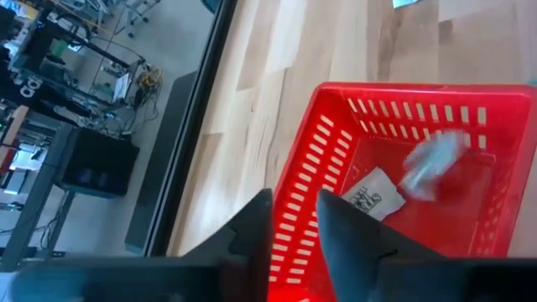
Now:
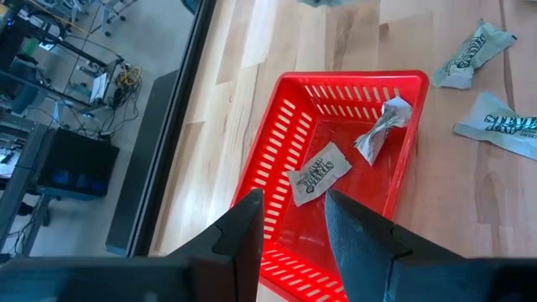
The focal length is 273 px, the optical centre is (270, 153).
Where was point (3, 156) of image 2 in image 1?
[33, 152]
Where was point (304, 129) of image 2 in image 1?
[343, 150]
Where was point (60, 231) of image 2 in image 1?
[83, 228]
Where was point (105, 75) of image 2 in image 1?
[127, 75]
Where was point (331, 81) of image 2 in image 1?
[381, 95]
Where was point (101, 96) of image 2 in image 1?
[123, 95]
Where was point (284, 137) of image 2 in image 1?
[319, 160]
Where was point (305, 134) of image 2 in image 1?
[344, 156]
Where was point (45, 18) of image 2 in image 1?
[73, 21]
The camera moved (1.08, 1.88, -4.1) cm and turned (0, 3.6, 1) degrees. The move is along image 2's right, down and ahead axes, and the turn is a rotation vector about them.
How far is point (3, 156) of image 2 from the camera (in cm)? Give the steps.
Match in image 1: (33, 152)
Lens distortion: small
Corrected for the turn = (33, 152) rotated by (0, -3.6, -1) degrees = (1, 156)
Shift in x = 1 - 3 = -2 px, too small to triangulate
Depth by eye: about 259.6 cm
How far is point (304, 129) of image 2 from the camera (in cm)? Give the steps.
Match in image 1: (343, 150)
Lens distortion: small
Corrected for the turn = (343, 150) rotated by (0, -3.6, -1) degrees = (325, 149)
Shift in x = 325 - 304 = 21 px
Pixels from centre = 325 - 270 = 55 px
Depth = (focal length * move right - pixels from centre * move ahead) / shift = (273 * 1.08 - 55 * (-4.1)) / 21 = (294.84 - (-225.5)) / 21 = 520.34 / 21 = 24.8 cm
